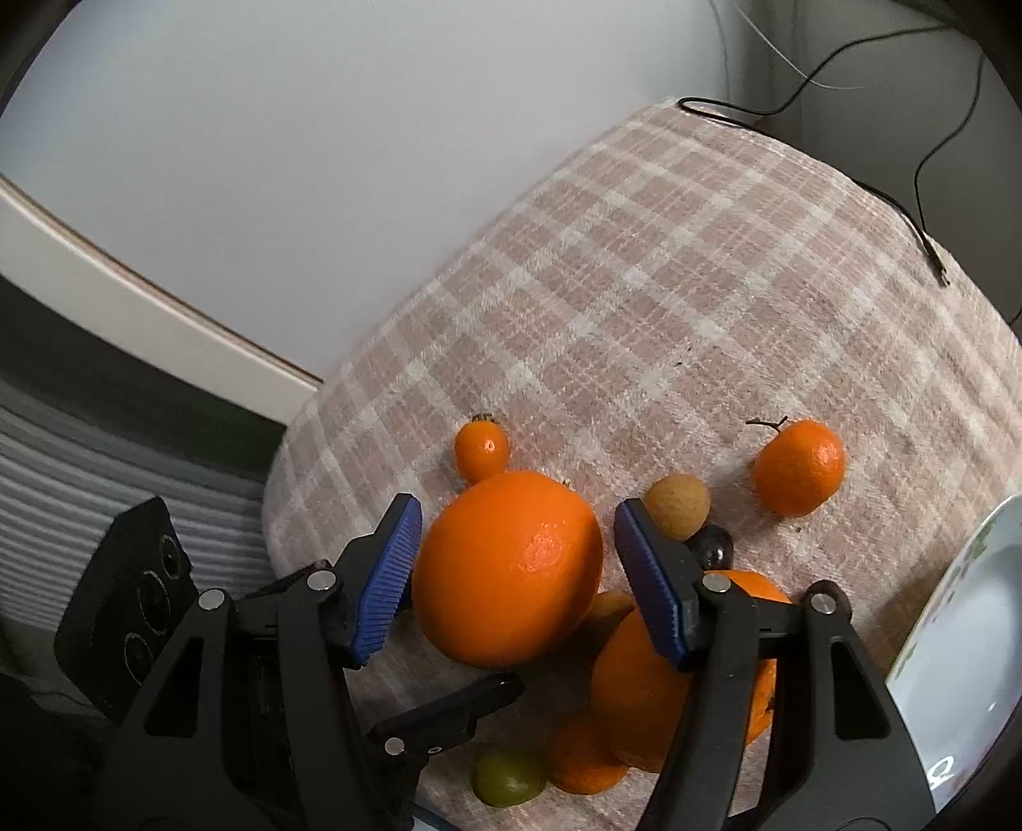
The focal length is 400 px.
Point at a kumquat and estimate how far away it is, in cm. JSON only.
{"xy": [483, 447], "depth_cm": 17.0}
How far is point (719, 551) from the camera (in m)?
0.126
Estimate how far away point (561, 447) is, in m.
0.176
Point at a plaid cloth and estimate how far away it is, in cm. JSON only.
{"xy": [671, 287], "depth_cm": 18.0}
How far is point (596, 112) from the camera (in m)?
0.235
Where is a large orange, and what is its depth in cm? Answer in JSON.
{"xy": [504, 568], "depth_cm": 10.8}
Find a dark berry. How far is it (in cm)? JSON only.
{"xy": [713, 546], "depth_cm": 12.8}
